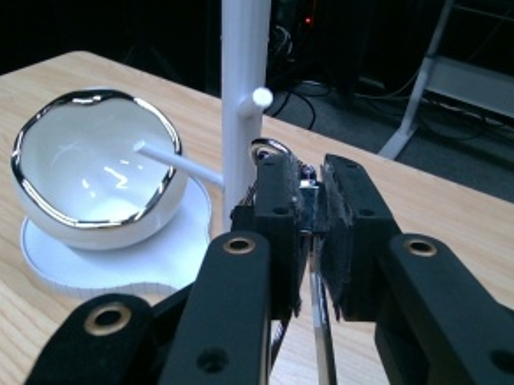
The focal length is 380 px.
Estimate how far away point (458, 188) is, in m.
0.447
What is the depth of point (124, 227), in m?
0.281
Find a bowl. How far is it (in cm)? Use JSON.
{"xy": [101, 196], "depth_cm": 35.9}
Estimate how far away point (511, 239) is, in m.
0.390
